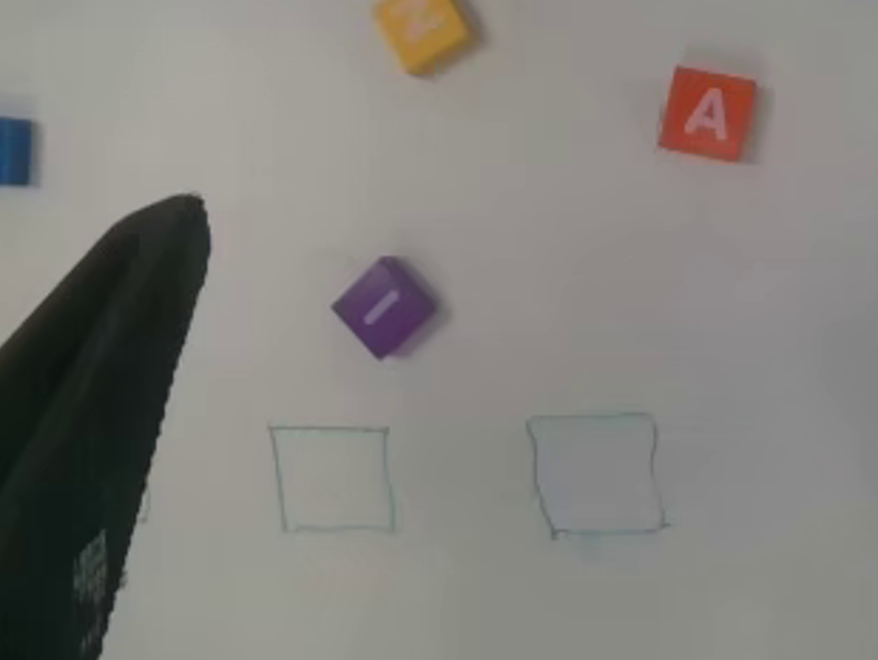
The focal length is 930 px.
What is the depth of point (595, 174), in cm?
36.1
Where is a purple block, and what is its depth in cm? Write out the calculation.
Position in the image: (382, 308)
Edges: (358, 335), (412, 280)
Apparent size = √((412 - 358)² + (335 - 280)²) = 77 px
Physical size ≈ 3.1 cm
Depth = focal length · physical size / apparent size = 930 · 3.1 / 77 = 37.4 cm
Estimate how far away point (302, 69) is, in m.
0.382
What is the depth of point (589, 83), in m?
0.360
